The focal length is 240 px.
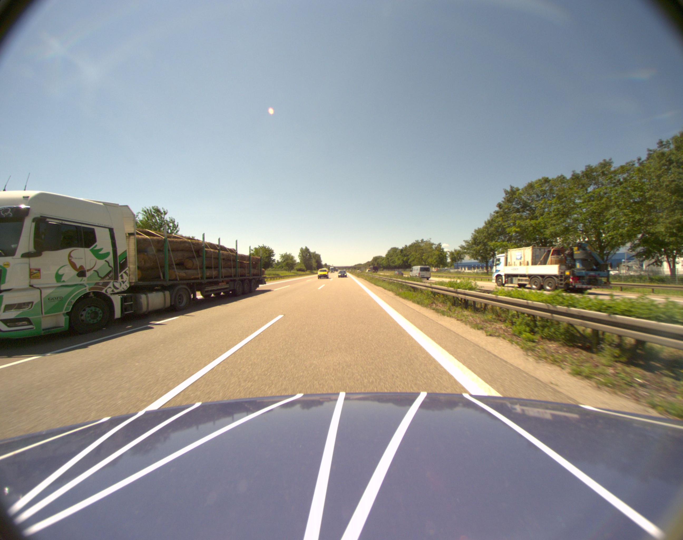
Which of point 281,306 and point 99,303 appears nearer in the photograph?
point 99,303

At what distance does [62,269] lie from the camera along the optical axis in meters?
6.00

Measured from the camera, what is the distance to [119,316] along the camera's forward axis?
753 centimetres

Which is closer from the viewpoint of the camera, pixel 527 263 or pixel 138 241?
pixel 138 241

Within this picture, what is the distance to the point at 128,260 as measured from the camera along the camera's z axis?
7.81 meters

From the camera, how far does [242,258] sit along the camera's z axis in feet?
54.5

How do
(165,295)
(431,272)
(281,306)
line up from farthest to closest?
(431,272) > (281,306) > (165,295)

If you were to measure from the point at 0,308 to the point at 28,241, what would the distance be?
2.35m

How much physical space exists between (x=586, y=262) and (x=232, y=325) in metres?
21.9

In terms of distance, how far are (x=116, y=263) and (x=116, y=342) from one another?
2683 mm

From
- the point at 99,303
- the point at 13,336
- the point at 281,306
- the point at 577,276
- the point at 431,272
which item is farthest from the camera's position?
the point at 431,272

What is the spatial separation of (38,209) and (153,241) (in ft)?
12.3

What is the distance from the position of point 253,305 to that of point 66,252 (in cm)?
711

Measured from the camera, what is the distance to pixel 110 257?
724cm

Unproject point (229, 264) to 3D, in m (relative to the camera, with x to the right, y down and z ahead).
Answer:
(-7.17, -0.51, 15.15)

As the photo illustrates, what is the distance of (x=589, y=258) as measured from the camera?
1621 centimetres

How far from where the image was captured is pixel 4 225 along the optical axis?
539 centimetres

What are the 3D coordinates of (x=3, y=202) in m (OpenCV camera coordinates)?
(-8.41, -1.75, 5.95)

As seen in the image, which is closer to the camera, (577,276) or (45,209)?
(45,209)

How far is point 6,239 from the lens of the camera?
6.70 m

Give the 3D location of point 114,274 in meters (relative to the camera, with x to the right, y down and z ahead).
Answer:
(-6.97, 0.06, 7.31)

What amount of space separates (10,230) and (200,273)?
6264 millimetres

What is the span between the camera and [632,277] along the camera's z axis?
1431 cm
